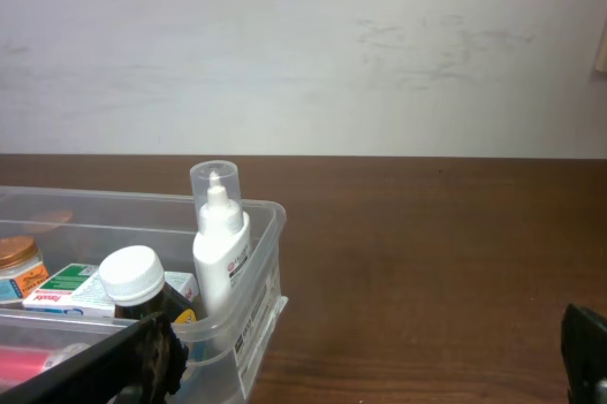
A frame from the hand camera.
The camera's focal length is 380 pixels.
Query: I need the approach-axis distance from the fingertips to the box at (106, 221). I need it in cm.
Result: 19.7 centimeters in the pointing direction.
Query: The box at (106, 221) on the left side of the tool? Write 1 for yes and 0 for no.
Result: 1
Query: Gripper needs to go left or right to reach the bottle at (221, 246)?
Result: Confirmed: left.
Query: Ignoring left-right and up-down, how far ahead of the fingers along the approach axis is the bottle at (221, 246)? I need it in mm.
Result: 137 millimeters forward.
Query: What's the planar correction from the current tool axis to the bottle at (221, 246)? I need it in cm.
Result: Move the gripper 8.7 centimeters left and 6.2 centimeters down.
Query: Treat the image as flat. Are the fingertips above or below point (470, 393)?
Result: The fingertips appear above point (470, 393) in the image.
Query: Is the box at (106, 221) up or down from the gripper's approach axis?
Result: In the gripper's own frame, the vertical direction toward the box at (106, 221) is down.
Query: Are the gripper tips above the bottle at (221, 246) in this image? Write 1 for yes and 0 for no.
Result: 0.
